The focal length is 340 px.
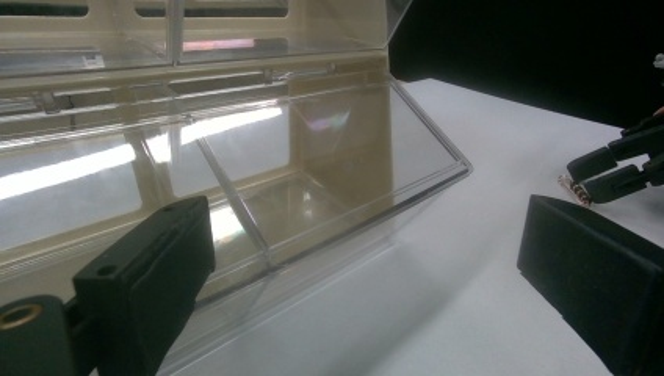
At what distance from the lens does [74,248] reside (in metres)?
0.22

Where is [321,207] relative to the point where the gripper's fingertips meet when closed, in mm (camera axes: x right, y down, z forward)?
(-18, 9, 170)

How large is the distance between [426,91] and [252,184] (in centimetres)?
43.2

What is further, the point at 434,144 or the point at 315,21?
the point at 315,21

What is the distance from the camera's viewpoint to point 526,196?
328 mm

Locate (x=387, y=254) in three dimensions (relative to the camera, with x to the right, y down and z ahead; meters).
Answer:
(0.040, 0.048, 0.245)

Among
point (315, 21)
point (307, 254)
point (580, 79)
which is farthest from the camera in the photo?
point (580, 79)

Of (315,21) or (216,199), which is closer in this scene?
(315,21)

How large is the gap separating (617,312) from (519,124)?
50.2 centimetres

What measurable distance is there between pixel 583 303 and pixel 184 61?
157mm

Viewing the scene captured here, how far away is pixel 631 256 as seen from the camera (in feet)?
0.20

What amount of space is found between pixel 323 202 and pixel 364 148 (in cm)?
6.3

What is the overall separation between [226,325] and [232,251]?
0.06m

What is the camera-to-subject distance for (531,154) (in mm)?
412

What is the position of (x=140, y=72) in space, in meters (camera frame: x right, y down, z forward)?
(-0.076, -0.046, 0.134)

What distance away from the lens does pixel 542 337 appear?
0.637ft

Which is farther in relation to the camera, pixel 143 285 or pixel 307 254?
pixel 307 254

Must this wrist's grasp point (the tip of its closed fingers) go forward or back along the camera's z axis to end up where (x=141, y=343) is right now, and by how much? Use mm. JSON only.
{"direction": "back", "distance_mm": 54}

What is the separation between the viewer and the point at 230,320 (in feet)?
0.62

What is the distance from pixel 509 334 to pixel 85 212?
287 mm

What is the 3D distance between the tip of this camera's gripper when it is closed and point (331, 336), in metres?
0.10

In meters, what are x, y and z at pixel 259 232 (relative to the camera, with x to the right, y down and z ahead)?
(-0.027, 0.017, 0.127)

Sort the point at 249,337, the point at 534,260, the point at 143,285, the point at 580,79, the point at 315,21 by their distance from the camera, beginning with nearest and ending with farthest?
the point at 143,285 → the point at 534,260 → the point at 249,337 → the point at 315,21 → the point at 580,79

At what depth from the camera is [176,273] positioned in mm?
72

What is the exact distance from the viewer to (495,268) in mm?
240

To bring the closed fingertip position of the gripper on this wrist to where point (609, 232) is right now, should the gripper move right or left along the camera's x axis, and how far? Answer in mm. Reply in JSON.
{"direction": "right", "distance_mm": 48}

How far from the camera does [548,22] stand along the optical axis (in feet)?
1.94
